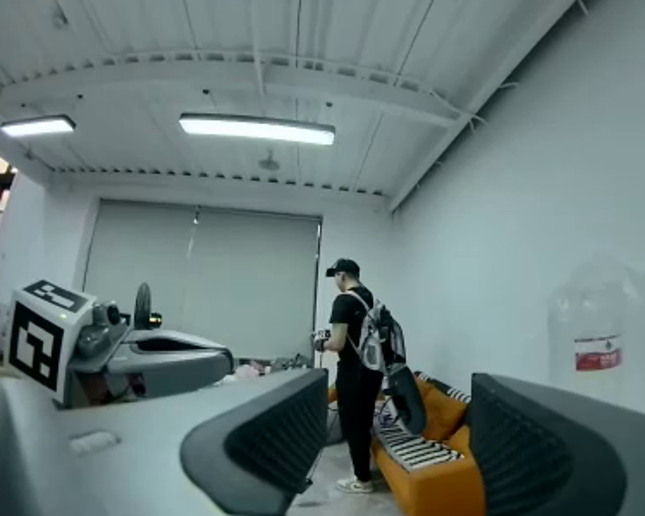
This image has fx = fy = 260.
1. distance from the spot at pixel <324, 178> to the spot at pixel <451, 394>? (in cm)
~264.3 cm
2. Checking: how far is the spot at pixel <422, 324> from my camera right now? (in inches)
~93.7 in
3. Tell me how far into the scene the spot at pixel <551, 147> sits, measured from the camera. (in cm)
~87.0 cm
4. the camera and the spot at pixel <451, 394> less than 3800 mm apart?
yes
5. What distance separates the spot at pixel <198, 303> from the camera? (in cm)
~330.7 cm
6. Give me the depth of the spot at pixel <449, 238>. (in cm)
~192.5 cm
